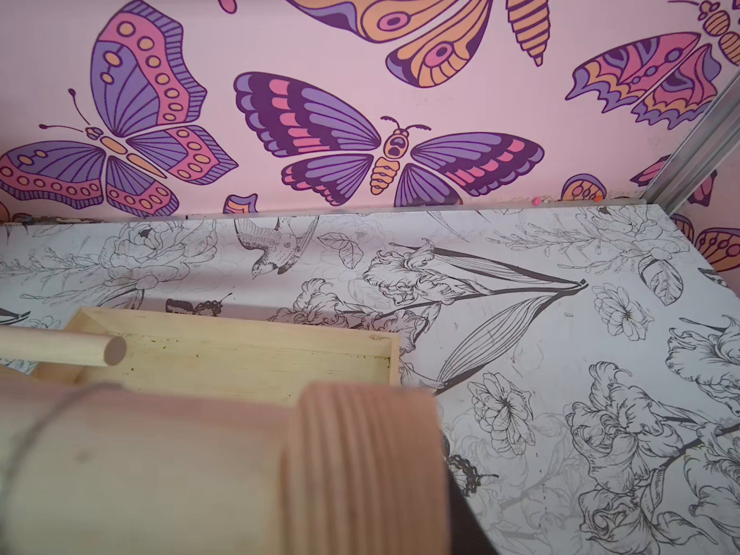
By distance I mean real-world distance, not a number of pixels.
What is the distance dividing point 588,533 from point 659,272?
0.287m

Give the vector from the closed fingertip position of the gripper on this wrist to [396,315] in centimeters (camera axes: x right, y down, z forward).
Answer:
(2.6, -1.2, 23.6)

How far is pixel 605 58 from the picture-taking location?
0.325 m

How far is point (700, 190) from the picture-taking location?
413 mm

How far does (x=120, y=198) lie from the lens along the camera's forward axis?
419 millimetres

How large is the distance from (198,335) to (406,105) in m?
0.318

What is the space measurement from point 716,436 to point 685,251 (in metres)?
0.217

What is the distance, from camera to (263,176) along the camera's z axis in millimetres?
407

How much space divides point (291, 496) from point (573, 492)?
0.873 feet

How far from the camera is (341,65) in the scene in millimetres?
320

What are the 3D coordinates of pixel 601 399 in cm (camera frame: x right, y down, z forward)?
(21.0, 10.3, 28.1)

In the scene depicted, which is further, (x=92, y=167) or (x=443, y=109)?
(x=92, y=167)

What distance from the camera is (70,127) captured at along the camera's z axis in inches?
13.73

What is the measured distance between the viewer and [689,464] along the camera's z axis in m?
0.251

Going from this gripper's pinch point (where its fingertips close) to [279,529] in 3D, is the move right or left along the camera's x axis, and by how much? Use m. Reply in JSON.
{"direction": "left", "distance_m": 0.020}

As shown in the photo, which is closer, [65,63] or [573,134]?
[65,63]

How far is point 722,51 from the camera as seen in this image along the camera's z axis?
32.5 centimetres

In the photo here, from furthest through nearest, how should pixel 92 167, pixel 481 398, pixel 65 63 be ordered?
pixel 92 167
pixel 65 63
pixel 481 398

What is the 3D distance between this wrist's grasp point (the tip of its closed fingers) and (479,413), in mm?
212

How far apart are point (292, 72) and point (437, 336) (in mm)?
296

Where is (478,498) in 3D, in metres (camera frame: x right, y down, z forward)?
(0.083, 0.157, 0.240)

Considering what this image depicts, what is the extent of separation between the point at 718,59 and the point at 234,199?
0.588 meters

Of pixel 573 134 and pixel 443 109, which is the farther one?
pixel 573 134

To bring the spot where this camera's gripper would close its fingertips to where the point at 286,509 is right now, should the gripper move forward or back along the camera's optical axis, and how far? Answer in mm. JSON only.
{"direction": "back", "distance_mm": 25}

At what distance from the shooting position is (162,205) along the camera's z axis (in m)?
0.430

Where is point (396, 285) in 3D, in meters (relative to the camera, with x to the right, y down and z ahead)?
(0.030, 0.008, 0.353)

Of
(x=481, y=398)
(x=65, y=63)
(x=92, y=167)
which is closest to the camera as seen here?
(x=481, y=398)
